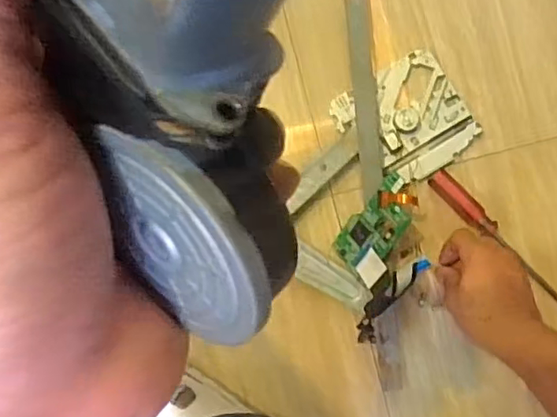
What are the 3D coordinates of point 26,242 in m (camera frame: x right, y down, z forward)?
(-0.045, 0.006, 0.110)

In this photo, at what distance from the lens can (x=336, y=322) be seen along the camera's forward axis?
1.949 ft

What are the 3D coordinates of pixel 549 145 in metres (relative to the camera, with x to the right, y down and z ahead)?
(0.276, -0.064, 0.587)

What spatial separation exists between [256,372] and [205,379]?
0.169ft

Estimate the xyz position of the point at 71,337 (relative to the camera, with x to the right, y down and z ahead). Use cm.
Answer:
(-4.2, 2.6, 12.4)

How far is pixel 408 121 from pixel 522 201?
0.14 meters

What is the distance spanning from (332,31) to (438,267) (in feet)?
0.89

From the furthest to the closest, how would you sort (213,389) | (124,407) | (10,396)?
1. (213,389)
2. (124,407)
3. (10,396)

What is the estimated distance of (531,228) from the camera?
583mm

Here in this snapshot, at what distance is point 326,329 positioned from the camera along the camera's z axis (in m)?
0.60

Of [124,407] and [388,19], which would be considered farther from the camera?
[388,19]

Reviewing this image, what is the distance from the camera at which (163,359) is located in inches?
5.99

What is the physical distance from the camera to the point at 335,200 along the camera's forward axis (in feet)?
2.01

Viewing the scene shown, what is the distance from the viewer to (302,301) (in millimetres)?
596

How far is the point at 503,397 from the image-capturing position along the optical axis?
580mm

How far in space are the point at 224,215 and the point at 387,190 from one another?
449 millimetres

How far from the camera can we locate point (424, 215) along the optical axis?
1.948ft

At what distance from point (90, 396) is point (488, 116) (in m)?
0.54

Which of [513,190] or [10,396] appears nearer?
[10,396]

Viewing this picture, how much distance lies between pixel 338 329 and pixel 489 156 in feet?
0.77

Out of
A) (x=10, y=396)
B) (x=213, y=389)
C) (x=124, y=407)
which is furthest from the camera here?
(x=213, y=389)

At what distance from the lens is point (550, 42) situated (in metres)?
0.59

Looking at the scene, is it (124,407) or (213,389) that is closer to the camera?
(124,407)
